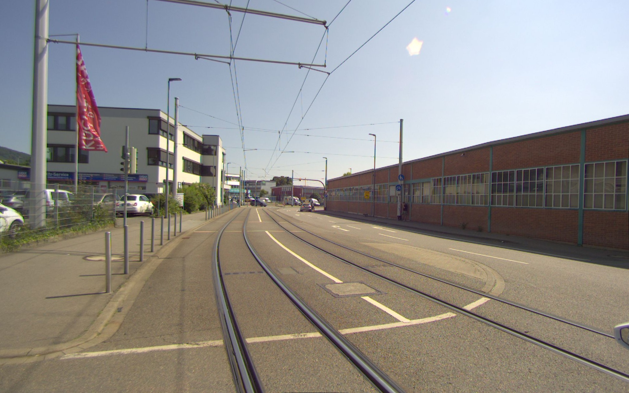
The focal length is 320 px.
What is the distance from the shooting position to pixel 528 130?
16743 mm

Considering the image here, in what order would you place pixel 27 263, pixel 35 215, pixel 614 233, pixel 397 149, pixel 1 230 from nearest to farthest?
pixel 27 263, pixel 1 230, pixel 35 215, pixel 614 233, pixel 397 149

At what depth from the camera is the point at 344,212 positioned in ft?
135

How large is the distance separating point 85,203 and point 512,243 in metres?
17.3

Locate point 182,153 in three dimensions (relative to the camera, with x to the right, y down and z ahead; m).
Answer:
(-19.02, -6.16, 45.56)

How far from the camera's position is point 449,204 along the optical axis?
2316 centimetres

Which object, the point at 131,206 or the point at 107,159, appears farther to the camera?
the point at 107,159

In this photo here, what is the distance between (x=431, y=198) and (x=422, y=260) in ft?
61.0

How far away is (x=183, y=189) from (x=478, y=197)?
82.3 feet

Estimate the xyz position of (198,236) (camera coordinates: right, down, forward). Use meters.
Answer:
(-4.53, 1.40, 12.30)

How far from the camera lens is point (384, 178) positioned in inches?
1377

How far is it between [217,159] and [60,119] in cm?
2311

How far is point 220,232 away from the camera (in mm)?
14029

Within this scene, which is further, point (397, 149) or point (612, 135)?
point (397, 149)

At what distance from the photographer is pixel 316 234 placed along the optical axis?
14.0 metres

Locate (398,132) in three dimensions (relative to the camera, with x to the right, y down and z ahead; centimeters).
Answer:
(769, -604, 3045)

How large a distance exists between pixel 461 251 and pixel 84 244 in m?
11.3

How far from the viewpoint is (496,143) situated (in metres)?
18.9

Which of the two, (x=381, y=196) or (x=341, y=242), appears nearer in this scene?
(x=341, y=242)

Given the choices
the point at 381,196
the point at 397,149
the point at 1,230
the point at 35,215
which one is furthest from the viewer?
the point at 381,196

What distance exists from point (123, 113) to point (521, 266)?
4119cm

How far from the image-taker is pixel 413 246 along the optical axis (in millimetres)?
11481

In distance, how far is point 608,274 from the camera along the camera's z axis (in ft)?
25.8
